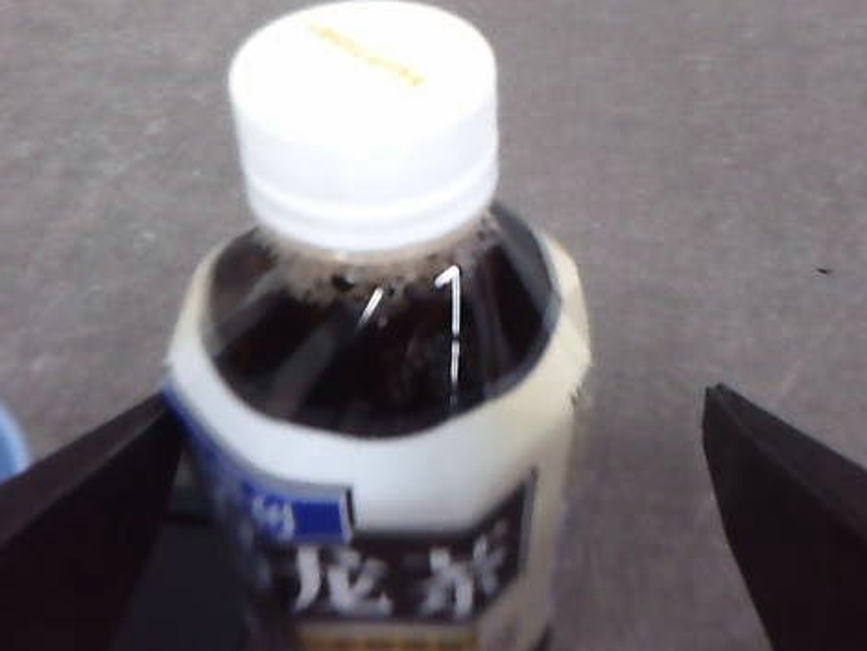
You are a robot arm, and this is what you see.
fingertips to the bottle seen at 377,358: 2.8 centimeters
